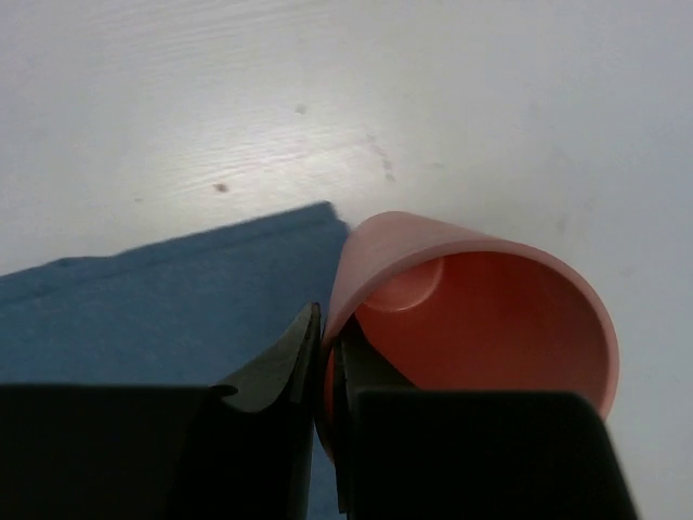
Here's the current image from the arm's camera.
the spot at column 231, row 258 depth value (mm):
283
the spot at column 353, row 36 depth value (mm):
272
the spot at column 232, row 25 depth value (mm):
268
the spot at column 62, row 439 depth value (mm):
31
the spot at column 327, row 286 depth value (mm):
288
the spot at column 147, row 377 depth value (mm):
291
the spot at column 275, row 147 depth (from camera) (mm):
279
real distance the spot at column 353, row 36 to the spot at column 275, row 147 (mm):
87
